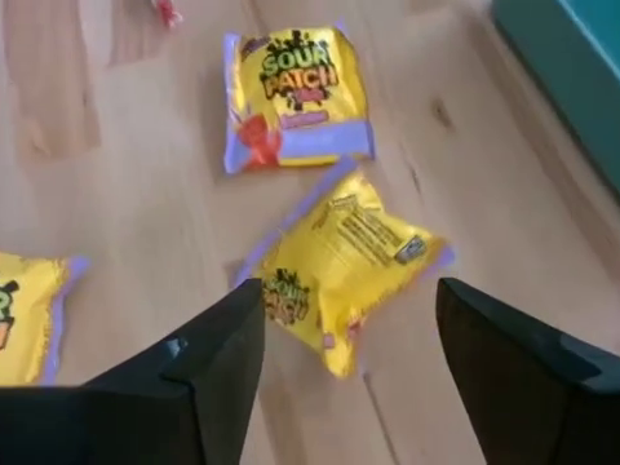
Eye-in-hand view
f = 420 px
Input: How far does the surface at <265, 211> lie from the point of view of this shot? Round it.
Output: 8 inches
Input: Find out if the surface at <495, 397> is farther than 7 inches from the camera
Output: no
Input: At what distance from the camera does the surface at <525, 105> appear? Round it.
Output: 9 inches
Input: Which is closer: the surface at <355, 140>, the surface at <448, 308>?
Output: the surface at <448, 308>
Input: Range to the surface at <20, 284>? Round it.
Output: 7 inches
